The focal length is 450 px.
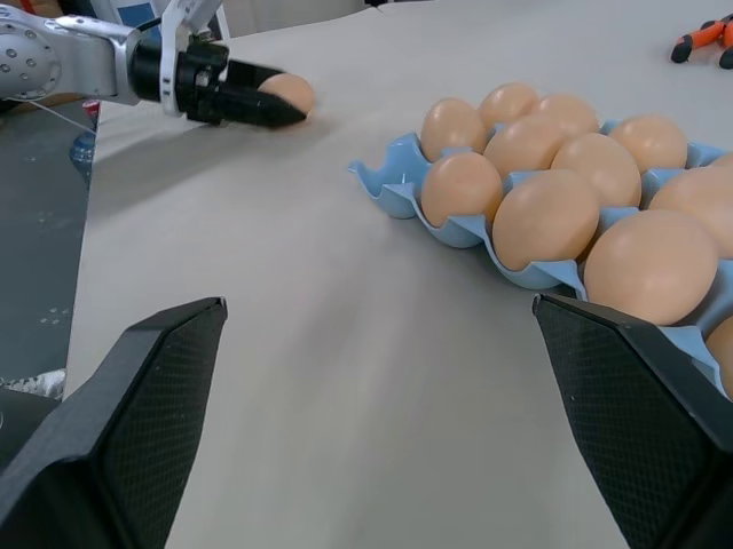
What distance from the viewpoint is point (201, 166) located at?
14.05 inches

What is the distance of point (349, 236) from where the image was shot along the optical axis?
0.874 ft

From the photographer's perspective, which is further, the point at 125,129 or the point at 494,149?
the point at 125,129

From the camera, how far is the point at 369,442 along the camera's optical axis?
16.9 centimetres

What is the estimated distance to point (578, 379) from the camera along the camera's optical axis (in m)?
0.085

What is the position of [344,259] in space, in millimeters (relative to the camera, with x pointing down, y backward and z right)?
(-8, -251, -9)

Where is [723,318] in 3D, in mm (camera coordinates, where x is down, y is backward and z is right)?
(17, -171, 140)

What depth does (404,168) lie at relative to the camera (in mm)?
281

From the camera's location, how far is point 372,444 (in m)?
0.168

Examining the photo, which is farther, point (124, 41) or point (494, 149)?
point (124, 41)

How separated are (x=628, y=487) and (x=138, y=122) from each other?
483mm

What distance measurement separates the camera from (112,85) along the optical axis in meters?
0.366

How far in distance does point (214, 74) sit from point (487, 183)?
262mm

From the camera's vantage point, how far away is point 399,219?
0.273 metres

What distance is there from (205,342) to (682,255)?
0.561 ft

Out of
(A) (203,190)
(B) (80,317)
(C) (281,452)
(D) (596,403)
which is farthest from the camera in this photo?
(A) (203,190)

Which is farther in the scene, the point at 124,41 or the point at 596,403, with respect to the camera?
the point at 124,41

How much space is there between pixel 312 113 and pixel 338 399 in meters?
0.307

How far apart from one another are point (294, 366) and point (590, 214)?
0.478ft

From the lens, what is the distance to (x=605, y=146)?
217 mm

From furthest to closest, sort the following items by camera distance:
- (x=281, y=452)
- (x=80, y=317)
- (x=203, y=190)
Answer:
(x=203, y=190) > (x=80, y=317) > (x=281, y=452)

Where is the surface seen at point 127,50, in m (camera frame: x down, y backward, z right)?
(-0.177, -0.353, -0.184)

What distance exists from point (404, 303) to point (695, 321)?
11.8cm
